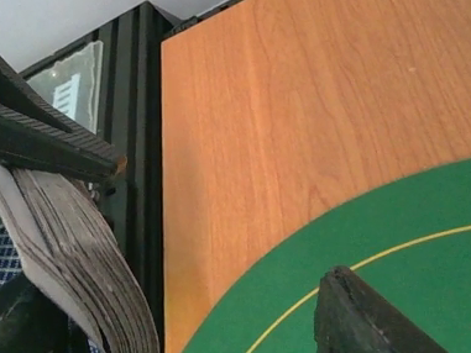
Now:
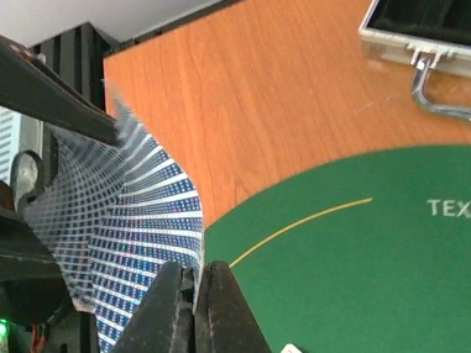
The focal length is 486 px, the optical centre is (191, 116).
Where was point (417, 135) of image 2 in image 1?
out of view
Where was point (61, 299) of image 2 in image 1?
hidden
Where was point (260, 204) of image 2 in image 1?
[341, 220]
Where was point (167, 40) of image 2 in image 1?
[231, 14]
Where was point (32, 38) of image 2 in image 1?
[90, 24]
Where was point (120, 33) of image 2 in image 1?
[184, 12]
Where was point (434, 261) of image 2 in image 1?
out of view
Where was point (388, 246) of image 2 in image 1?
out of view
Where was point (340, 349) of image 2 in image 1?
out of view
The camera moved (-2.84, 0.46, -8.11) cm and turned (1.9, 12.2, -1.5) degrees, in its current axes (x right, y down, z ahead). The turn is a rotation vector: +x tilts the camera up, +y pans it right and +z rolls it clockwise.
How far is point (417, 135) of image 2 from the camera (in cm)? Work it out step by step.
In image 1: out of view, so can't triangulate
Depth by eye ≈ 35.5 cm
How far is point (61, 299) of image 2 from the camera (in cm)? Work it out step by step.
In image 1: hidden, so can't triangulate
Depth by eye ≈ 37.9 cm
